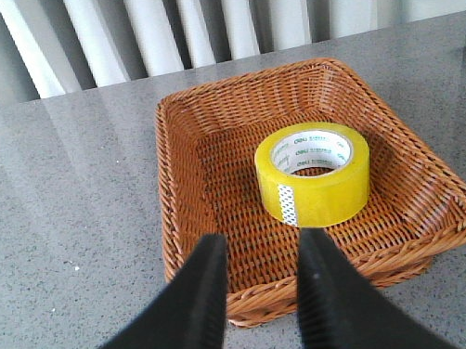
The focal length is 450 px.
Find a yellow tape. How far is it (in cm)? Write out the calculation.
Position in the image: (326, 200)
Edges: (257, 174), (368, 174)
Span in the image = 368 - 257 = 111 px
Physical span ≈ 10.2 cm
Depth = focal length * physical span / span in the image = 450 * 10.2 / 111 = 41.4 cm
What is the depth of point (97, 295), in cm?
40.6
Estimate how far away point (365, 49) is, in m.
0.75
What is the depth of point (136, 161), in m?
0.57
